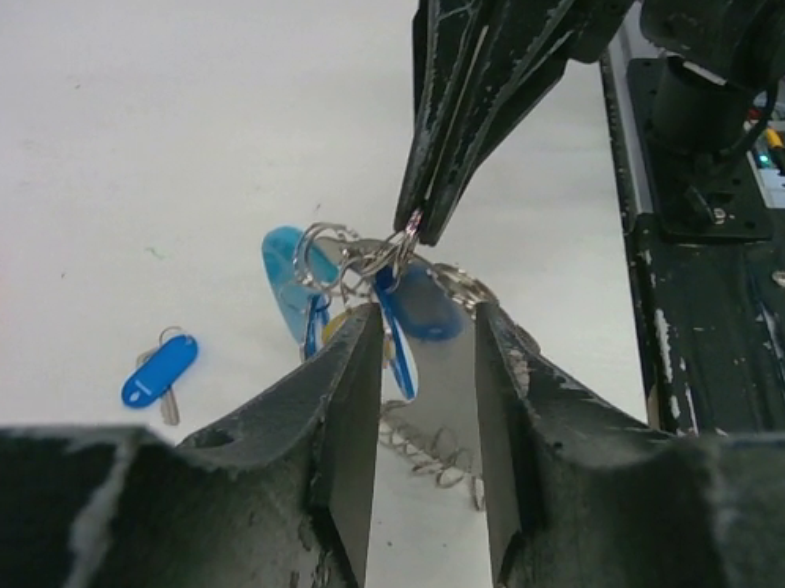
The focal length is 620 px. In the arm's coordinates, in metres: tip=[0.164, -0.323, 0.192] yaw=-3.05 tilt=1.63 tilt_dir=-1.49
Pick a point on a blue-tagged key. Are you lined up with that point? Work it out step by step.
Blue-tagged key: pixel (163, 369)
Where the gripper would land if lowered vertically: (462, 543)
Error right in the picture ≈ -0.161 m
Error up in the picture ≈ 0.091 m
Picture right, in the arm's axes = (cos(yaw), sin(yaw)) = (cos(-3.05), sin(-3.05)) = (-0.996, -0.091)
Picture up, in the arm's axes = (-sin(yaw), cos(yaw)) = (0.091, -0.996)
Move = error right × picture right + error up × picture up = -0.161 × (-0.996, -0.091) + 0.091 × (0.091, -0.996) = (0.169, -0.076) m
Target = tip + move = (0.164, -0.323) + (0.169, -0.076) = (0.333, -0.399) m
Distance to move = √(0.169² + (-0.076)²) = 0.185 m
Lined up (within 0.02 m)? 0.185 ≥ 0.02, so no
